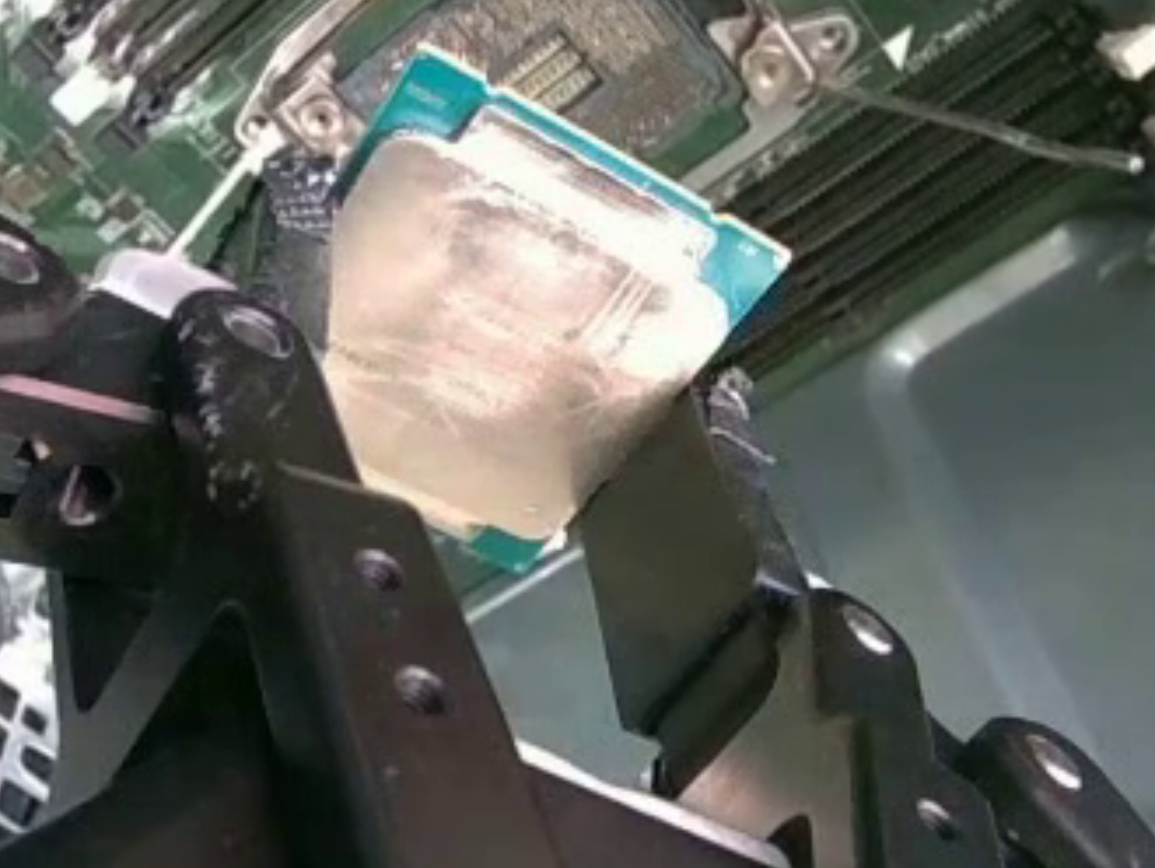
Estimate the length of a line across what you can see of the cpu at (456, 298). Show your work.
Physical size ~ 4.0 cm
Edge pixels: (332, 225), (655, 415)
Apparent size = sqrt((655 - 332)**2 + (415 - 225)**2) = 375 px
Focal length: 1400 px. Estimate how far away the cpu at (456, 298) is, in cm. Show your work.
Distance = focal length * physical size / apparent size = 1400 * 4.0 / 375 = 14.9 cm
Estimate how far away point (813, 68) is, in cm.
25.7
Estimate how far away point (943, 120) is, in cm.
26.0
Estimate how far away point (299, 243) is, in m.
0.135
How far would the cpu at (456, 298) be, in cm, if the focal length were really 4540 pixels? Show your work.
Distance = focal length * physical size / apparent size = 4540 * 4.0 / 375 = 48.4 cm
